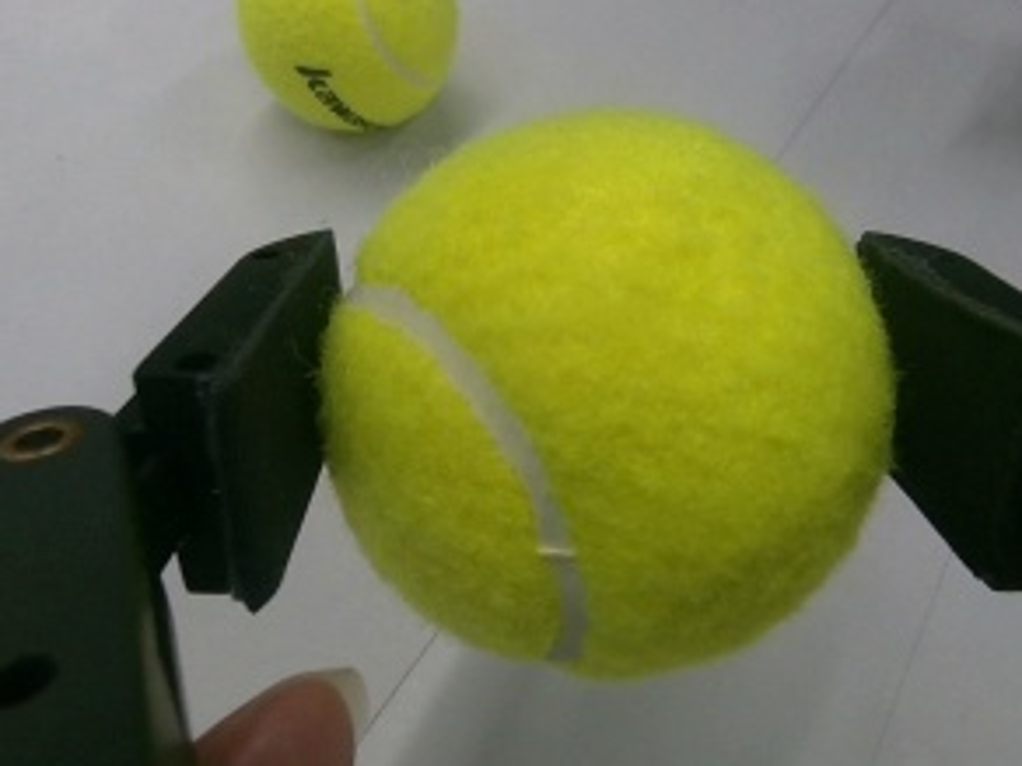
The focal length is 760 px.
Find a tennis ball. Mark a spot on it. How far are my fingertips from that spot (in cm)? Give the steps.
Where the fingertips would meet: pixel (579, 317), depth ≈ 10.8 cm
Tennis ball: pixel (603, 372), depth ≈ 7.6 cm
Ahead = object depth − fingertip depth = 7.6 − 10.8 = -3.2 cm
Right of the fingertips ≈ 0.1 cm
Down from the fingertips ≈ 0.7 cm
Total distance = √(ahead² + right² + down²) = √((-3.2)² + 0.1² + 0.7²) = 3.3 cm
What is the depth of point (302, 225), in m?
0.229
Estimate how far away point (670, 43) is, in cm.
28.7
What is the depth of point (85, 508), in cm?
6.4
